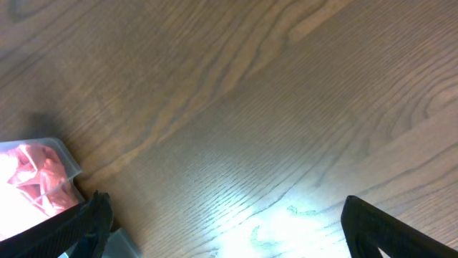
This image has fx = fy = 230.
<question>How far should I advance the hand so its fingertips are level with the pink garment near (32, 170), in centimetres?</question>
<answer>15.9 cm</answer>
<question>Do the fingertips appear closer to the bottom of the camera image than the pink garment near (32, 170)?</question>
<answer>yes</answer>
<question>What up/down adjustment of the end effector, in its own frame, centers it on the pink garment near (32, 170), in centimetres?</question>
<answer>down 9.2 cm</answer>
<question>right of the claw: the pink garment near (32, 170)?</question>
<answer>no</answer>
